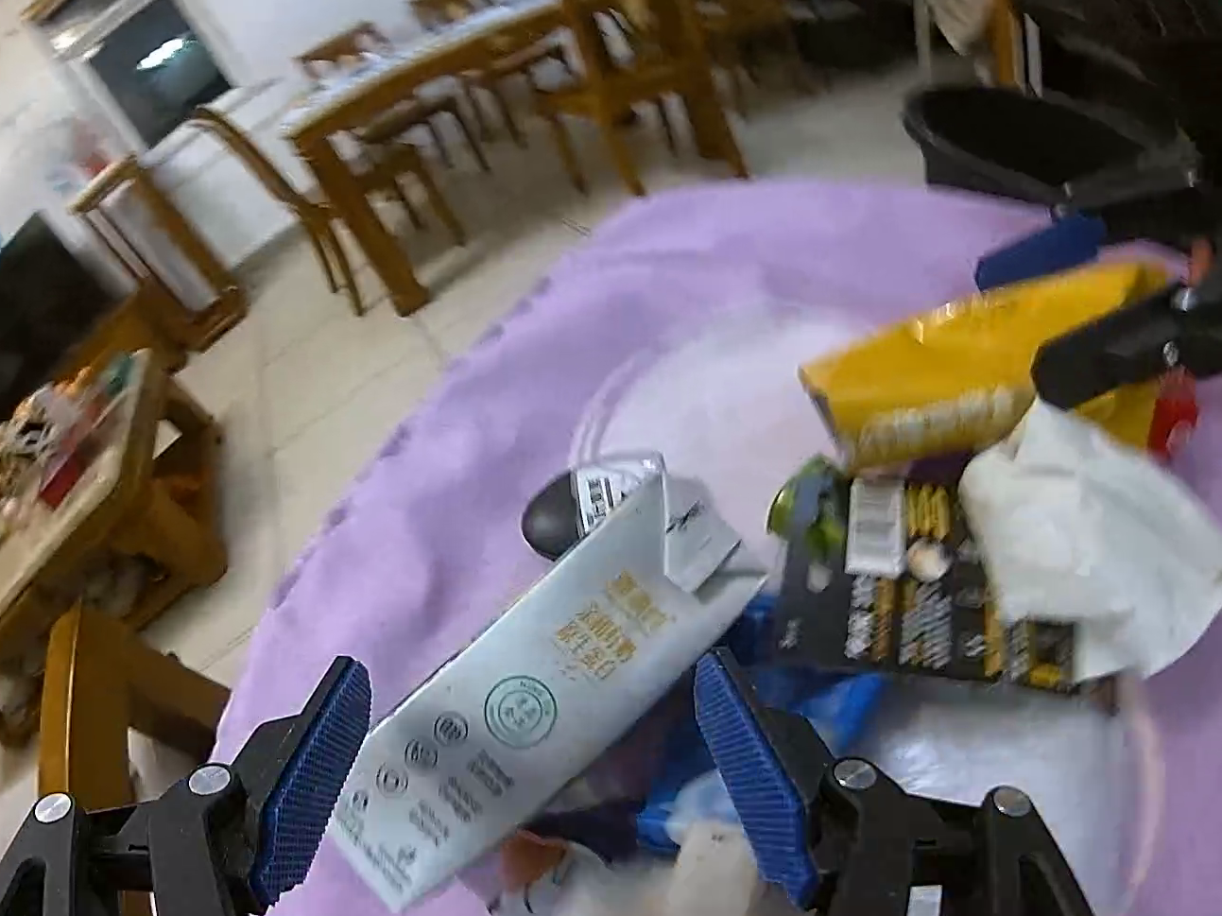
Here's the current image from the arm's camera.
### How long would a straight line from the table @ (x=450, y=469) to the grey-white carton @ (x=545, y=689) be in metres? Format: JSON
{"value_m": 0.127}

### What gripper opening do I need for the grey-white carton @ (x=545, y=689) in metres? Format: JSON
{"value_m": 0.036}

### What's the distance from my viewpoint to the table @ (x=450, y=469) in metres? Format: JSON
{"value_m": 0.227}

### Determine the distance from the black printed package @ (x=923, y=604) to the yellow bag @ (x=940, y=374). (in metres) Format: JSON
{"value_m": 0.056}

